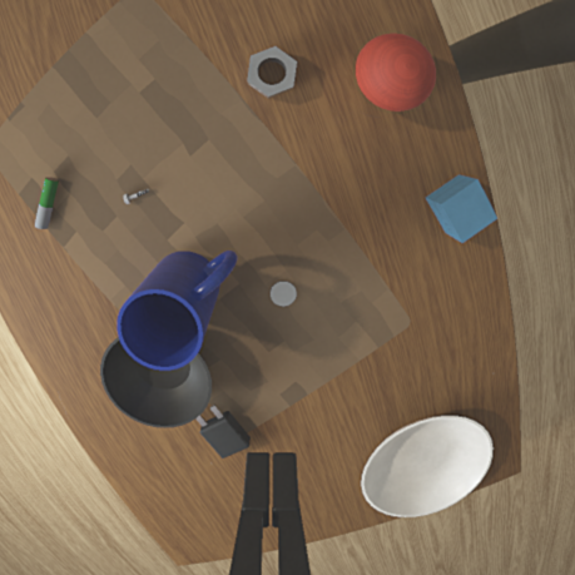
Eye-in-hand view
- side offset from the gripper to the bowl at 155,388: Left 12.5 centimetres.
- side offset from the gripper to the plug: Left 5.2 centimetres.
- side offset from the gripper to the ball: Right 9.1 centimetres.
